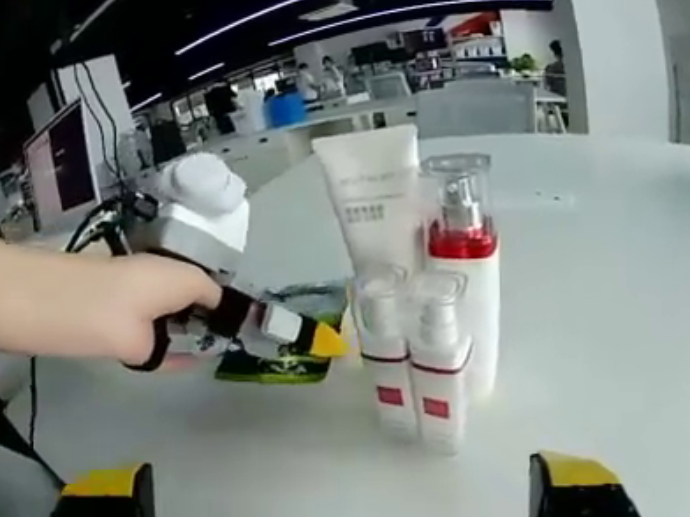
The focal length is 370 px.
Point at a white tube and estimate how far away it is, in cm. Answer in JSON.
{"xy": [368, 167], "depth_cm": 19.3}
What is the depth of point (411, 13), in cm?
414.2
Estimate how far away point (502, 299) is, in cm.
33.1
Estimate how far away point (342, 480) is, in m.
0.217
